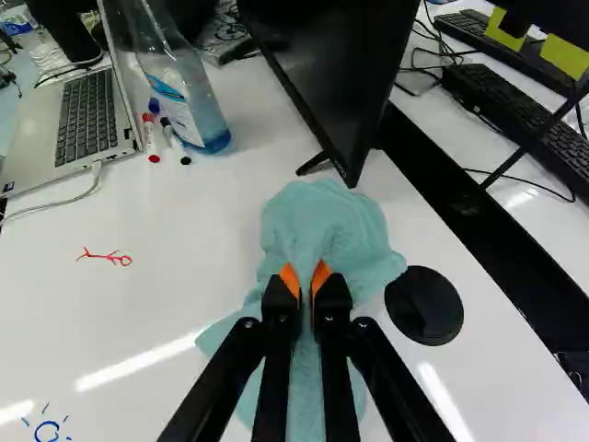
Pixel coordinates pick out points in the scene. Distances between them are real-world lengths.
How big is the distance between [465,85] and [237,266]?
1.706 ft

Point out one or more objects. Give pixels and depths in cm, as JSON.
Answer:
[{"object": "round black disc", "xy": [425, 308], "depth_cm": 25.4}, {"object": "monitor", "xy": [331, 64], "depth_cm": 22.7}, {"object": "red drawing", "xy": [109, 257], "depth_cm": 28.7}, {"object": "white table", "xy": [202, 248], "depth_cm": 29.3}]

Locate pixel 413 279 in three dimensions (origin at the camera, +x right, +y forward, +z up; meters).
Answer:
(0.136, 0.270, -0.062)

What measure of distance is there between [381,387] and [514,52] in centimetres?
73.8

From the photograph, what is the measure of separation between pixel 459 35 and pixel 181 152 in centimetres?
69.9

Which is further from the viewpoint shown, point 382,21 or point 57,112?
point 57,112

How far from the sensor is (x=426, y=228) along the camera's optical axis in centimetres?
30.5

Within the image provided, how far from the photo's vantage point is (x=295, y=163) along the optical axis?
0.362 m

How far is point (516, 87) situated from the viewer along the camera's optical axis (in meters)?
0.416

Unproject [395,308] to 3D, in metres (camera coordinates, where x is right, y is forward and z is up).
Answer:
(0.107, 0.256, -0.093)

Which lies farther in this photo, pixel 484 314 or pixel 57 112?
pixel 57 112

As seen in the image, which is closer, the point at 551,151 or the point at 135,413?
the point at 135,413

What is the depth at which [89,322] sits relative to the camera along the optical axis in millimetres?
250

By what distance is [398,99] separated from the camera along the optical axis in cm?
42.7

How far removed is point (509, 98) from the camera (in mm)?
387

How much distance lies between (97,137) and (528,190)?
0.714 m

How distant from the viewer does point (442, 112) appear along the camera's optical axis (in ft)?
1.345

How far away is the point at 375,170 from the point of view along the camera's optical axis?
35.3 cm
